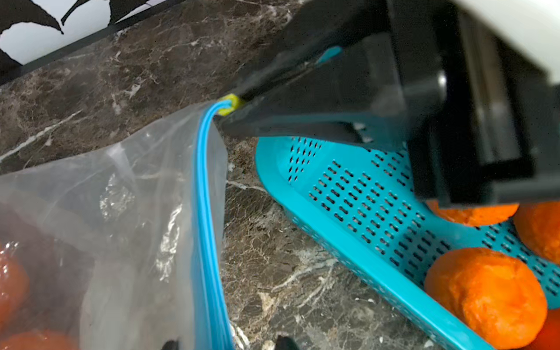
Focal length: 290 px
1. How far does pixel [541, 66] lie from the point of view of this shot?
0.078 metres
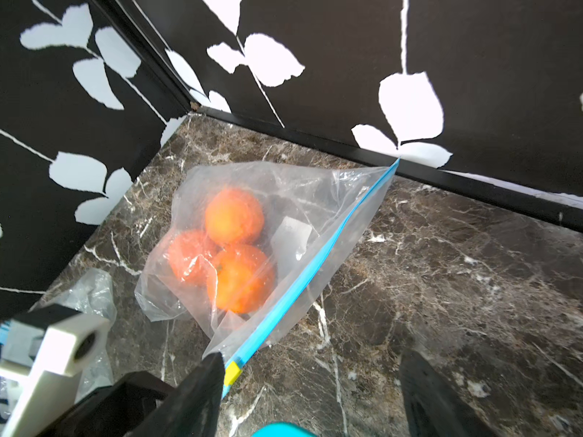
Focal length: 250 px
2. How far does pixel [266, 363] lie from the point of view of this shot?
0.282 metres
